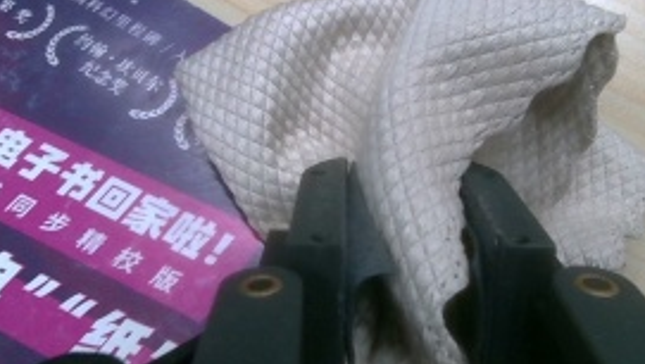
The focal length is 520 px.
Next: point <222, 22> or the bunched white cloth near <417, 98>, which is closer to the camera?
The bunched white cloth near <417, 98>

Is the camera closer to point <94, 84> than to point <579, 305>? True or false?
False

What's the camera depth reading for point <395, 113>? Use mm.
93 mm

How far away from the viewer does point <165, 162> sit? Use mm.
125 mm

